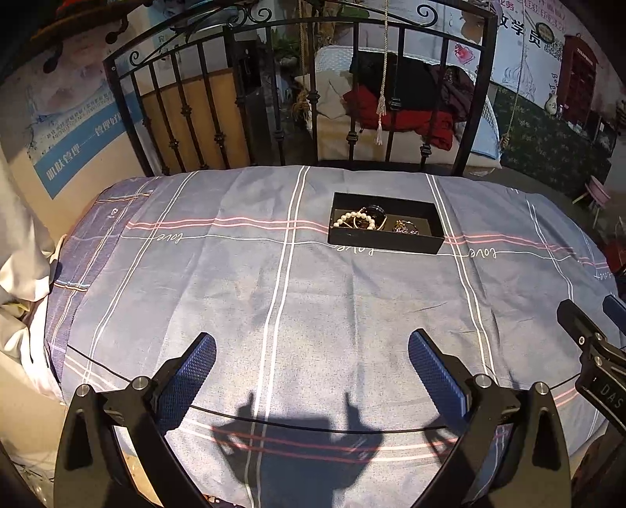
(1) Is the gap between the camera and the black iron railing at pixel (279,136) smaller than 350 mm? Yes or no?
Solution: no
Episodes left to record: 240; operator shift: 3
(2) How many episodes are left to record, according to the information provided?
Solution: There are 240 episodes left to record.
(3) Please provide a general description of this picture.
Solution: The picture shows a bed-like surface covered with a striped cloth, on which a small open container of jewellery-like items rests, with robotic grippers in the foreground and a cluttered room behind a metal railing.
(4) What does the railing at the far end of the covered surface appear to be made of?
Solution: Painted metal, likely iron.
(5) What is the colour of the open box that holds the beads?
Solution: The open box is black.
